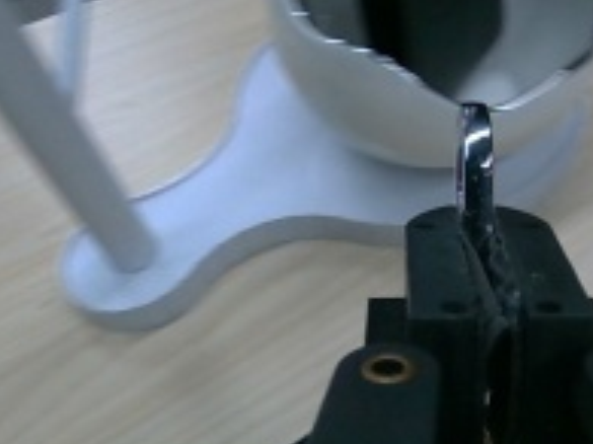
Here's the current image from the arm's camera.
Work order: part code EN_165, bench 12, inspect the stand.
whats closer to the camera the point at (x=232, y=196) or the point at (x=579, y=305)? point at (x=579, y=305)
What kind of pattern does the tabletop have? Light wood grain
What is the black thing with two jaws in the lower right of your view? Your gripper
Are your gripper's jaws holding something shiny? Yes, they are holding a shiny metallic piece.
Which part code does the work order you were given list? The work order lists part code EN_165.
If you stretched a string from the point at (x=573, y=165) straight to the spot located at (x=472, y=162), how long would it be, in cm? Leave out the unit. 20.4
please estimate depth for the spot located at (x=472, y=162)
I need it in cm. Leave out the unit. 10.5
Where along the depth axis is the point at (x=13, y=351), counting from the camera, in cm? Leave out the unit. 28.1
